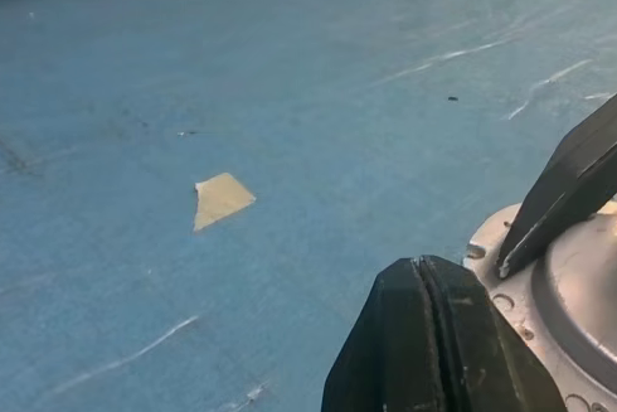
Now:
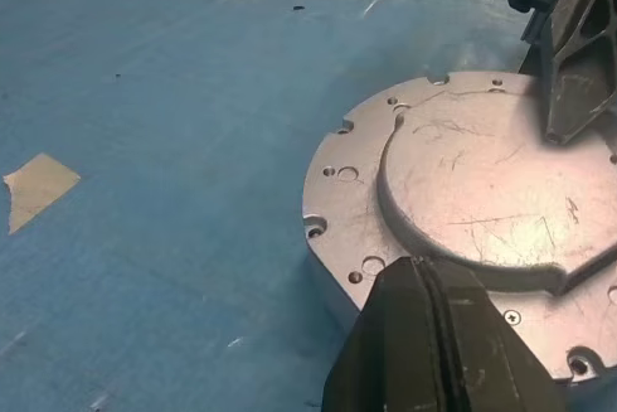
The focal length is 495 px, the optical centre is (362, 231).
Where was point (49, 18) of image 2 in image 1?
[243, 64]
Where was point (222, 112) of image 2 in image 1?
[381, 172]
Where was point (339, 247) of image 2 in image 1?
[512, 308]
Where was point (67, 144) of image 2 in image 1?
[248, 169]
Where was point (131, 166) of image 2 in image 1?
[300, 200]
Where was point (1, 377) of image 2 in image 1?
[176, 349]
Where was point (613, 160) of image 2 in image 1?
out of view
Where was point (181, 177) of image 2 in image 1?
[342, 218]
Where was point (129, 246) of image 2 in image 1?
[293, 266]
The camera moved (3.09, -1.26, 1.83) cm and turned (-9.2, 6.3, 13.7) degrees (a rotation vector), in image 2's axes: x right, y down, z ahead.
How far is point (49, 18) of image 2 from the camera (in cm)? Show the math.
In image 1: (243, 64)
Lens distortion: too large to triangulate
Estimated depth ≈ 25.3 cm
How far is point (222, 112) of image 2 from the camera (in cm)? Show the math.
In image 1: (381, 172)
Lens distortion: small
With the camera's turn undone = (381, 172) rotated by (9.2, -6.3, -13.7) degrees = (302, 93)
Shift in x = 302 - 222 = 80 px
Pixels from centre = 302 - 362 = -60 px
Depth = (focal length × move right - pixels from centre × move ahead) / shift = (495 × 3.09 - (-60) × 1.83) / 80 = (1529.55 - (-109.8)) / 80 = 1639.35 / 80 = 20.5 cm
